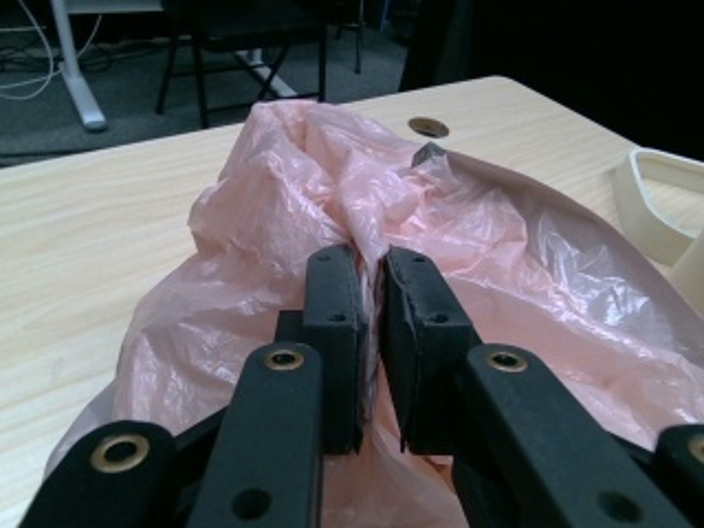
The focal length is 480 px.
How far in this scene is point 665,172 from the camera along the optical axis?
1.829 ft

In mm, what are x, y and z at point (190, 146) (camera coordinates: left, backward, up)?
(157, -455, 114)

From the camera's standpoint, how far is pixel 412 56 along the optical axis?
169.5cm

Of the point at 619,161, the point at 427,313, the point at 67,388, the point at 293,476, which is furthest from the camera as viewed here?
the point at 619,161

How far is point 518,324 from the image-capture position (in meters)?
0.13

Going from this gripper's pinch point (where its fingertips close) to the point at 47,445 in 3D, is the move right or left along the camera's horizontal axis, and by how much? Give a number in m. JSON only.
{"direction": "left", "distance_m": 0.158}

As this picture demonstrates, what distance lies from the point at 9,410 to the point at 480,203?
25.7 centimetres

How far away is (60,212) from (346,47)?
2.37 metres

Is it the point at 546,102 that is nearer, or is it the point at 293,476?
the point at 293,476

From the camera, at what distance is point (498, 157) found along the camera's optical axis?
54.7 centimetres

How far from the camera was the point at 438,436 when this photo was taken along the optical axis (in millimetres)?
81

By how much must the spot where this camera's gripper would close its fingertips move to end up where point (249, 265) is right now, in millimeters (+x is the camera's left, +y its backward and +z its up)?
(30, -12, 7)

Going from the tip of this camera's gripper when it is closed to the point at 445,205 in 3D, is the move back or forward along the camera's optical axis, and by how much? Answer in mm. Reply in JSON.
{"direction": "forward", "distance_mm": 47}

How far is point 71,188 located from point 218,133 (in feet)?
0.51

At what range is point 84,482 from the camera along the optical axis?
5.0cm

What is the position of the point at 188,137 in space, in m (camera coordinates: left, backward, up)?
(0.163, -0.467, 0.126)

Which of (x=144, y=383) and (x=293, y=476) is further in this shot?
(x=144, y=383)

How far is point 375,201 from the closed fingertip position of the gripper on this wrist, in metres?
0.03

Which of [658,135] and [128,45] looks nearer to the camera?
[658,135]

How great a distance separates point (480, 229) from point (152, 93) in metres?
1.96

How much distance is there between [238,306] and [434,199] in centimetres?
7.7

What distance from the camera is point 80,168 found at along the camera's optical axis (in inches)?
15.74

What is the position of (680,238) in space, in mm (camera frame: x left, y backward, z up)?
(-285, -428, 22)

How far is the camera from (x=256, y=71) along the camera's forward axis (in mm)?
2004

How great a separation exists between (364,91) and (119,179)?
1.85 metres

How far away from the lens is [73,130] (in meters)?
1.54

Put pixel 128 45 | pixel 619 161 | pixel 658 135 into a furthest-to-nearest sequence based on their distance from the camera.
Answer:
1. pixel 128 45
2. pixel 658 135
3. pixel 619 161
